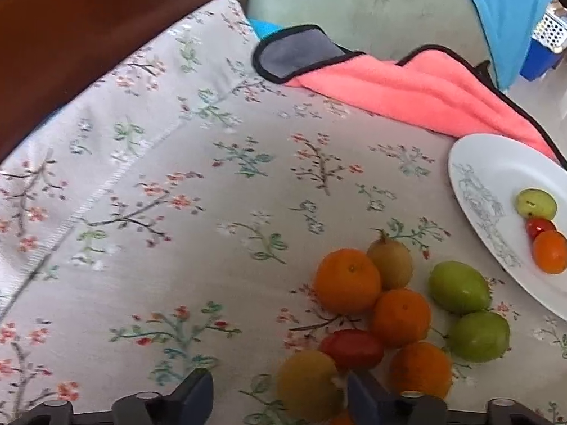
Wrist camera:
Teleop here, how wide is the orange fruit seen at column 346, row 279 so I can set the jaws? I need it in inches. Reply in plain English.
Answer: The orange fruit seen at column 346, row 279 measures 1.3 in across.
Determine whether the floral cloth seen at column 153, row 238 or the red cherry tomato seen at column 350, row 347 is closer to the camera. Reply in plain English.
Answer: Looking at the floral cloth seen at column 153, row 238 and the red cherry tomato seen at column 350, row 347, the camera sits closer to the red cherry tomato.
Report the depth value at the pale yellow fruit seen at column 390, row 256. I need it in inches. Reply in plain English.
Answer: From the viewpoint of this photo, the pale yellow fruit seen at column 390, row 256 is 8.5 in away.
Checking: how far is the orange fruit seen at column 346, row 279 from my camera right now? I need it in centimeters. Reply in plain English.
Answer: From where the picture was taken, the orange fruit seen at column 346, row 279 is about 19.9 cm away.
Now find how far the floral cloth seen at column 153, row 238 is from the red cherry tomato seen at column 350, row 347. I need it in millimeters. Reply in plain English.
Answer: Going straight from the red cherry tomato seen at column 350, row 347 to the floral cloth seen at column 153, row 238 covers 116 mm.
